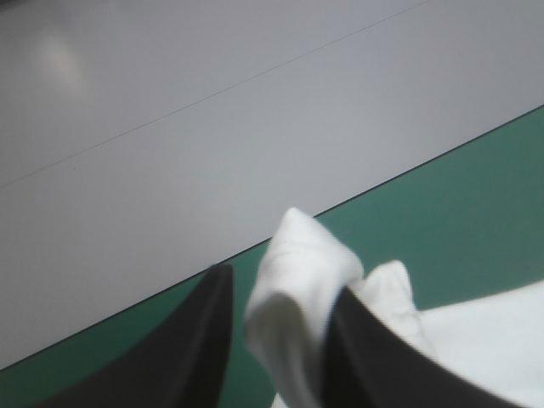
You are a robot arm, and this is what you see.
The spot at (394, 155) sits 33.5 cm from the camera.
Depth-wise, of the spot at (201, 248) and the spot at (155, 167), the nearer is the spot at (201, 248).
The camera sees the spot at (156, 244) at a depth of 31.8 cm.
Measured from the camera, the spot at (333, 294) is 9.6 cm away.
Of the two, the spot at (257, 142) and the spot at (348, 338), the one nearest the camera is the spot at (348, 338).
